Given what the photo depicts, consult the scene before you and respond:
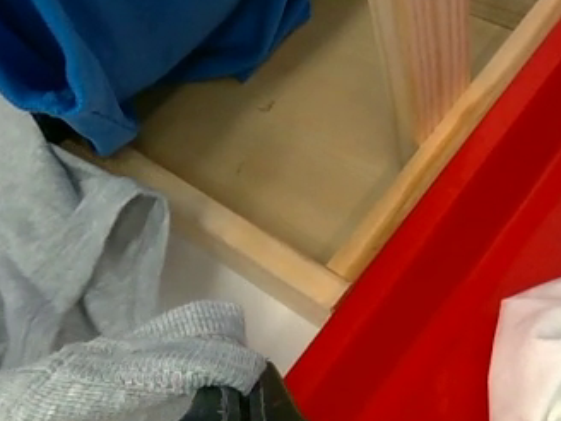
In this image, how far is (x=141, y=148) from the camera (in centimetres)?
44.4

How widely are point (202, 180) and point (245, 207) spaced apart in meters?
0.04

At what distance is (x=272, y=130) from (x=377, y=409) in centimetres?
18.8

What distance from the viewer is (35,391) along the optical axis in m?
0.15

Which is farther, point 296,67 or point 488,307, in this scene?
point 296,67

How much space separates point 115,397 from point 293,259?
0.632 ft

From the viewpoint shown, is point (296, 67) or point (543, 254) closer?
point (543, 254)

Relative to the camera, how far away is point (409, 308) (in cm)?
30.7

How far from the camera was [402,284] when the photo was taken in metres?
0.29

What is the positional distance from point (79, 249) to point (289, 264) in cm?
10.1

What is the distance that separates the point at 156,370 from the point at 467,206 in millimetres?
211

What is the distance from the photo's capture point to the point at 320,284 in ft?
1.03

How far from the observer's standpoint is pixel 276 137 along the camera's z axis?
0.42 meters

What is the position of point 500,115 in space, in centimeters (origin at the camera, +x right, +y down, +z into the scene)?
(9.9, -4.2, 31.3)

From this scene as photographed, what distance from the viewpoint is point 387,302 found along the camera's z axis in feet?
0.93

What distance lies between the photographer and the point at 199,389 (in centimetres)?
12.1

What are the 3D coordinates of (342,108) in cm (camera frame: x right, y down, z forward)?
(3.8, -6.1, 42.4)

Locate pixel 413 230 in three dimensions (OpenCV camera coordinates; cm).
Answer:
(5.7, 0.9, 29.1)

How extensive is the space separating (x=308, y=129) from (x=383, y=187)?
0.212ft

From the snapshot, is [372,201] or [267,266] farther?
[372,201]

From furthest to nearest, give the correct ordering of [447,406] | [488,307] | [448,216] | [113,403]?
1. [488,307]
2. [447,406]
3. [448,216]
4. [113,403]

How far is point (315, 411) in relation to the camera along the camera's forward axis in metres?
0.27

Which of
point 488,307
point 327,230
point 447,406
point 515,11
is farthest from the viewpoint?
point 515,11
